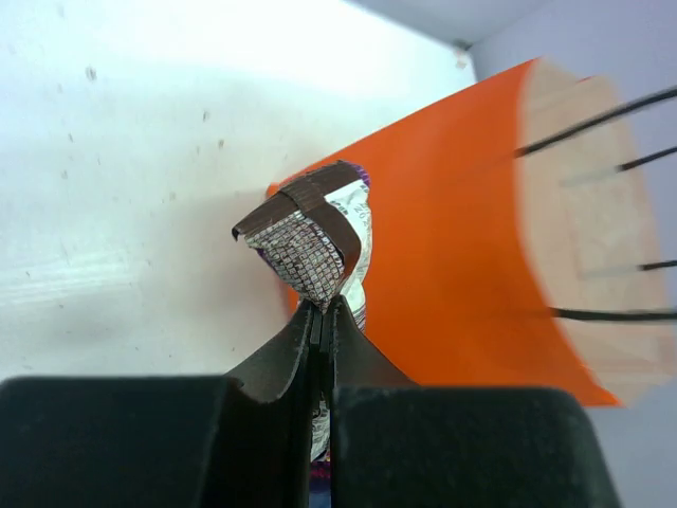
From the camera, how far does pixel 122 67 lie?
0.32 m

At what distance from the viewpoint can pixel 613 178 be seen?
28.9 centimetres

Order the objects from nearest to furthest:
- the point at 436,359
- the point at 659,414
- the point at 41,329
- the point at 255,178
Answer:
the point at 436,359
the point at 41,329
the point at 255,178
the point at 659,414

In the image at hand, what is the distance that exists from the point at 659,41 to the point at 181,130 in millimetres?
677

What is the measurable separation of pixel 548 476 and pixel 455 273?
0.593ft

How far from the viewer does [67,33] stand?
11.87 inches

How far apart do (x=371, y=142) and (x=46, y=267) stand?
23.3 centimetres

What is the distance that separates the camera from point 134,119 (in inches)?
12.73

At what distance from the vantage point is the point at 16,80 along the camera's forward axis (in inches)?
10.84

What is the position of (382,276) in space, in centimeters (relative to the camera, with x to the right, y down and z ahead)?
(2.2, 1.1, 24.5)

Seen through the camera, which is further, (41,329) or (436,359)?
(41,329)

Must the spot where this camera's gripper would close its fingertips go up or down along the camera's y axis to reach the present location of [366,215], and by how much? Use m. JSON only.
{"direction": "up", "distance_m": 0.039}

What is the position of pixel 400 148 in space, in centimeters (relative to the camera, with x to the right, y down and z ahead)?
(3.4, -6.6, 25.2)

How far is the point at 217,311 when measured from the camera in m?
0.34

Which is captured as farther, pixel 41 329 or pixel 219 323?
pixel 219 323

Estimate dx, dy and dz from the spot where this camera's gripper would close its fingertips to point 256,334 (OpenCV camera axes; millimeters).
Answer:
(-70, 44, 216)

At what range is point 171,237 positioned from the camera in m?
0.33

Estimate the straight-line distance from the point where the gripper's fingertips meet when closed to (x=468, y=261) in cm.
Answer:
8.7

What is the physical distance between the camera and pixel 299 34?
0.47m

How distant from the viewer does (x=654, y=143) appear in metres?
0.61

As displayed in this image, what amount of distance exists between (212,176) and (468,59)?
0.59m

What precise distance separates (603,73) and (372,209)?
24.26 inches

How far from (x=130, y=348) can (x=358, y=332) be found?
0.25m

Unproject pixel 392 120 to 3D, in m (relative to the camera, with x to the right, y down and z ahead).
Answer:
(0.064, -0.186, 0.557)

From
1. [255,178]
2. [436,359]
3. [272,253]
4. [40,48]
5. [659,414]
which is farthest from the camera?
[659,414]

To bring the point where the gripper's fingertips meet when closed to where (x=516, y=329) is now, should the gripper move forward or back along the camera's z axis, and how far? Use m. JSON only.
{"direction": "forward", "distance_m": 0.045}

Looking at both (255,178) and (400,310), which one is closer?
(400,310)
